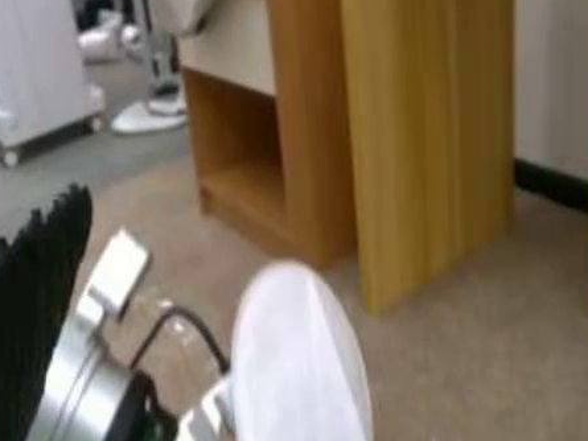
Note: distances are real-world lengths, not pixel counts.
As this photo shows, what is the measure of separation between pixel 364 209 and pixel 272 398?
70.9 cm

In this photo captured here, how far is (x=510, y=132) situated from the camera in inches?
49.05

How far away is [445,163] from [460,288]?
170mm

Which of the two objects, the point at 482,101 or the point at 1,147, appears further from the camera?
the point at 1,147

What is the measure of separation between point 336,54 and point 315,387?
2.793 ft

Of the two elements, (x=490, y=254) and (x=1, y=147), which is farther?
(x=1, y=147)

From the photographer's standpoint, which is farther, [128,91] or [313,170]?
[128,91]

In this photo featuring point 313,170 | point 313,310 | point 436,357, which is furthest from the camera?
point 313,170

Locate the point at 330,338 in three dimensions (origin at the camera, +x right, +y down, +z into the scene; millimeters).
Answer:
(23, 55, 402)

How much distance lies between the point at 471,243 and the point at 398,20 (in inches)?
15.30

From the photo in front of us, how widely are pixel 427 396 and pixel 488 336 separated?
0.15 m

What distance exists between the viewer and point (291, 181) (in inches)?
46.23

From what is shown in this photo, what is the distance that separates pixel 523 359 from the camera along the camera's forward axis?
97.1 cm

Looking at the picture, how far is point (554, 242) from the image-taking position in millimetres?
1208

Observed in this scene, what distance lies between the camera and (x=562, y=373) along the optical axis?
93.3 centimetres

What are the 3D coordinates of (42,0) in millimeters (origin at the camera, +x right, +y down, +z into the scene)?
(-760, -501, 1958)

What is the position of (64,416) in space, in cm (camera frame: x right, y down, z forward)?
(-14.2, 9.1, 40.1)

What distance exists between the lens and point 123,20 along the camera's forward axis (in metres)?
3.04

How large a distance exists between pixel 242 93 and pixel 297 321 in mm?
1137

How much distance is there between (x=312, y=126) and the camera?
1177mm

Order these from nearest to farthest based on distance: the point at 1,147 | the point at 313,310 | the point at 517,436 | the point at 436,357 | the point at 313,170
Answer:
the point at 313,310
the point at 517,436
the point at 436,357
the point at 313,170
the point at 1,147

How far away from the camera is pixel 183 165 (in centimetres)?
180.4

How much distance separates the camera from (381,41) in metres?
1.01
